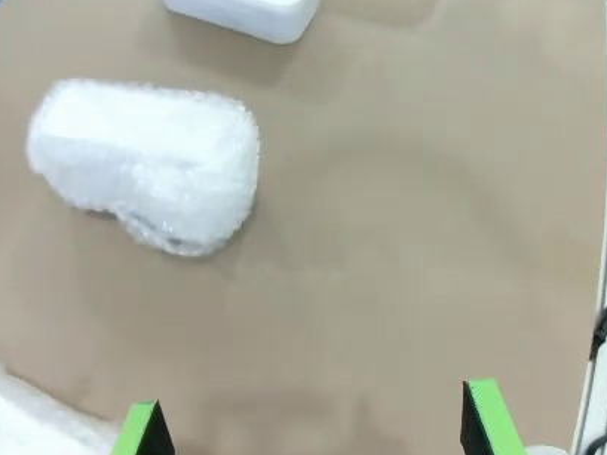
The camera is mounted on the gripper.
Depth check: is the point at <82, 20> in front of the point at <583, 375> from the camera's point of view? Yes or no?
=> no
How far apart, point to point, are the point at <583, 375> and the point at <177, 12>?
=> That's roughly 0.444 m.
What depth does the camera see the point at <86, 258> at?
=> 0.366 m, roughly.
The point at <177, 12> closer than 0.7 m to the lens? Yes or no?
=> yes
Of the point at <471, 432> and the point at <49, 143>, which lies nearer to the camera?
=> That would be the point at <471, 432>.
